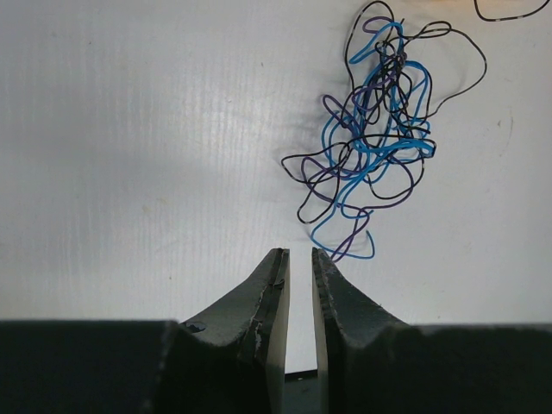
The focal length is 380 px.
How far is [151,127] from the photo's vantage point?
0.735 ft

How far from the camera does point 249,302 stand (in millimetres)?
90

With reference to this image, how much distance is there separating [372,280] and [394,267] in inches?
0.92

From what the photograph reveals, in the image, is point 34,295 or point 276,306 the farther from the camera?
point 34,295

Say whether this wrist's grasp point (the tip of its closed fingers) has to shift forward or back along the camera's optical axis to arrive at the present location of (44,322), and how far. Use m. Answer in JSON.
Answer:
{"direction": "back", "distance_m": 0.112}

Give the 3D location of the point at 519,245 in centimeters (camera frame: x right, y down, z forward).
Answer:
(24.9, 3.9, 36.2)

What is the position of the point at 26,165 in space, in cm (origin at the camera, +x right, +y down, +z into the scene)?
(-13.4, -2.2, 21.0)

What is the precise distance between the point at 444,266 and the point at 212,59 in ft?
0.867

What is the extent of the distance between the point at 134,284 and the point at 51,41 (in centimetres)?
14.4

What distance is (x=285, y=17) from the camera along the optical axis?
229 mm

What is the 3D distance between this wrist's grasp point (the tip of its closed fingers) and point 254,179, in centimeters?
11.3

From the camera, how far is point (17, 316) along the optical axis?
231mm

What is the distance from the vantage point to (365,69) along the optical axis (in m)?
0.255

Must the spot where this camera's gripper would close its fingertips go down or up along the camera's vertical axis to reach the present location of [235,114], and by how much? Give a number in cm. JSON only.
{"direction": "up", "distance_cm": 7.8}

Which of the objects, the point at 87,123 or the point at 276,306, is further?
the point at 87,123

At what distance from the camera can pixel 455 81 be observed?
282 millimetres

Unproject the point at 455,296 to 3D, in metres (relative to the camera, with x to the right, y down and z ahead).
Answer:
(0.176, 0.087, 0.352)

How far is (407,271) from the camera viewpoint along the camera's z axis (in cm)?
32.1

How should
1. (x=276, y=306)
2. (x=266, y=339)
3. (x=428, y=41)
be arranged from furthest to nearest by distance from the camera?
(x=428, y=41) → (x=276, y=306) → (x=266, y=339)

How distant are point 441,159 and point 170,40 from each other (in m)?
0.220

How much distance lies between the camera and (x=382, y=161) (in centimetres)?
27.6

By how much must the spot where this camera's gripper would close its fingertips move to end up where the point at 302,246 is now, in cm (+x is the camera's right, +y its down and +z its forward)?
(1.0, 0.9, 13.1)

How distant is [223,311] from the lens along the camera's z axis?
84 mm

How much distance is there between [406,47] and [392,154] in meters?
0.077

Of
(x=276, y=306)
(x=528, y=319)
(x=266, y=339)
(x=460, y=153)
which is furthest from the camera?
(x=528, y=319)

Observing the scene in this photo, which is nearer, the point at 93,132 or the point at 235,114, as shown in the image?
the point at 93,132

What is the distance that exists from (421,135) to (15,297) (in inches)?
11.48
